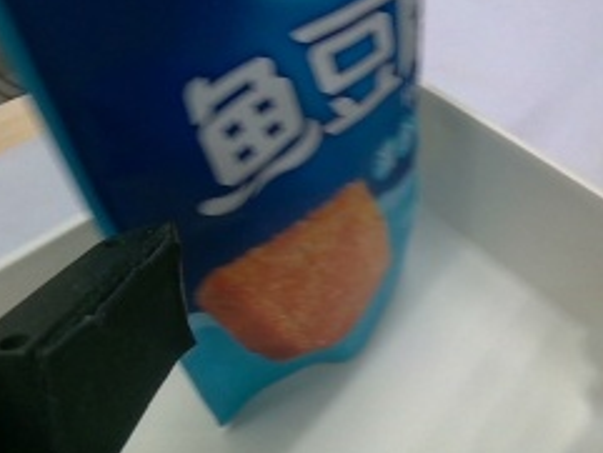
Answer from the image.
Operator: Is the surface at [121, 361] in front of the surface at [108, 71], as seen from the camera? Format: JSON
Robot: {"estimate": true}
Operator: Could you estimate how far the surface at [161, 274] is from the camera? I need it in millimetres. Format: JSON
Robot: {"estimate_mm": 88}
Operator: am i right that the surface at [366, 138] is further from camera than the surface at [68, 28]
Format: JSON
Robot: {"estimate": true}
